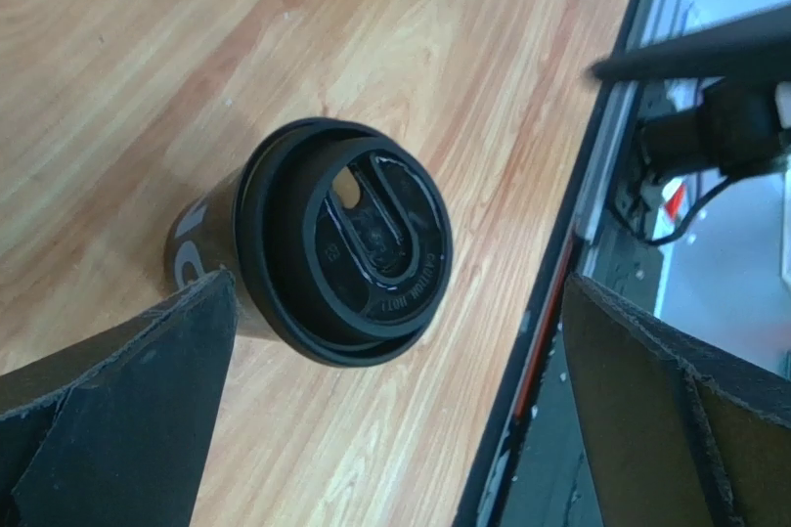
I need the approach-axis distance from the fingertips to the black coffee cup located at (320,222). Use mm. The fingertips would draw even with the black coffee cup located at (320,222) after a forward move of 49 mm.
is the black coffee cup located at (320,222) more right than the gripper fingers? No
